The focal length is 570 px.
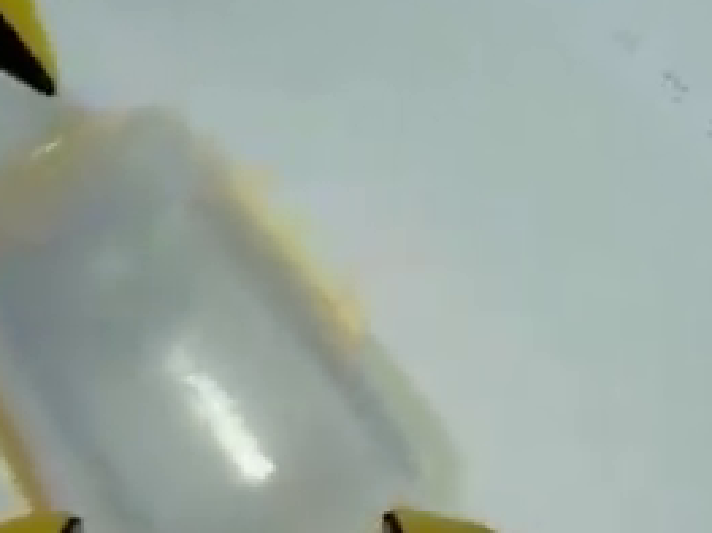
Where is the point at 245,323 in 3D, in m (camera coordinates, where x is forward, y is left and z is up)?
(0.236, 0.046, -0.024)

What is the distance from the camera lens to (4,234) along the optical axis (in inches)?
9.49

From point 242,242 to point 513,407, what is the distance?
0.452 ft

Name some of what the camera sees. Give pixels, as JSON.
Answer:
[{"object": "clear container", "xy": [180, 393]}]

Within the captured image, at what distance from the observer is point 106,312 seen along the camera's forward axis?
0.759ft

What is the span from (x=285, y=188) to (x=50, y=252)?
4.55 inches

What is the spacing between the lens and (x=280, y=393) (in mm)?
225

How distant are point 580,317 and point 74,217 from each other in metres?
0.241

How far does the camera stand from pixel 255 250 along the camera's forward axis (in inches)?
9.80

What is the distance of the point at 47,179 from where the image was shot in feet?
0.836

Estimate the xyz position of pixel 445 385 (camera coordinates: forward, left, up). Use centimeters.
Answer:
(23.2, -3.8, -4.9)

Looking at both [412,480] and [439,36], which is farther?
[439,36]

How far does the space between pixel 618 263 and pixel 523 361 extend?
7.3cm

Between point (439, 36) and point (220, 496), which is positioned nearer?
point (220, 496)

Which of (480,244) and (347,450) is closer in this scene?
(347,450)

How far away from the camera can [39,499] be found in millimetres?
196

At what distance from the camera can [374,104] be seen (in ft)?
0.937

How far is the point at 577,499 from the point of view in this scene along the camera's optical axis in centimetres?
21.7
